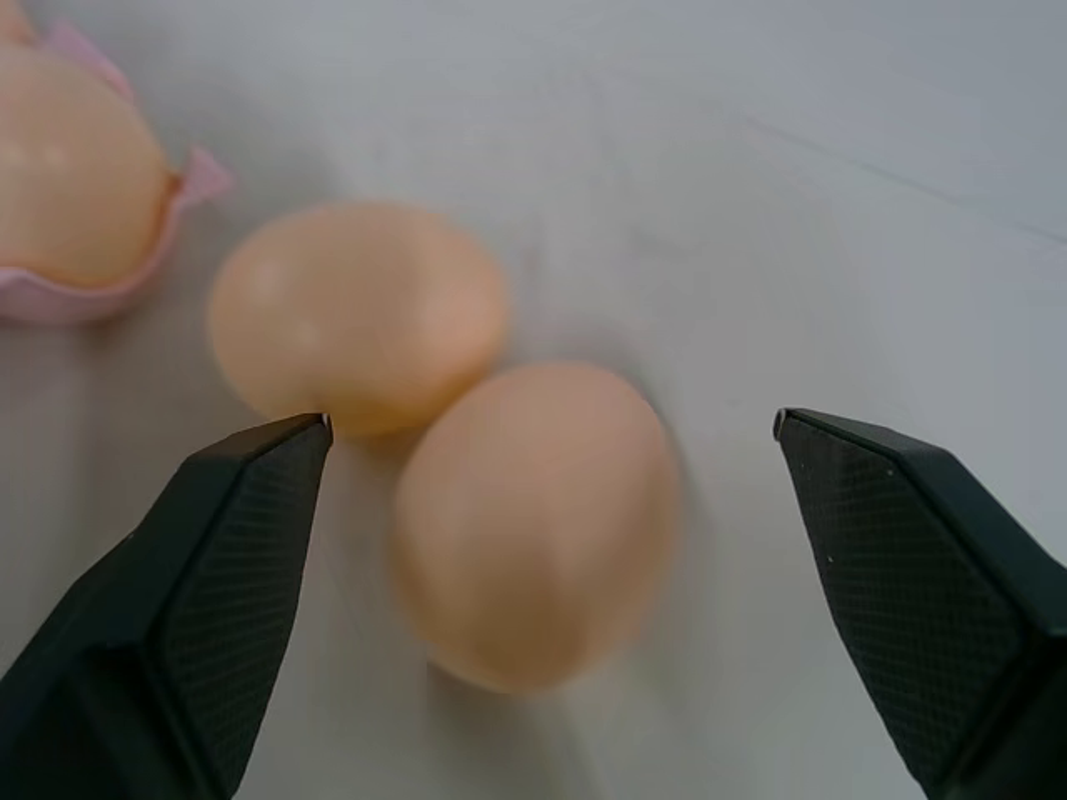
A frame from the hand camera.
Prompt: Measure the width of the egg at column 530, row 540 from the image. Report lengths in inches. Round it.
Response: 2

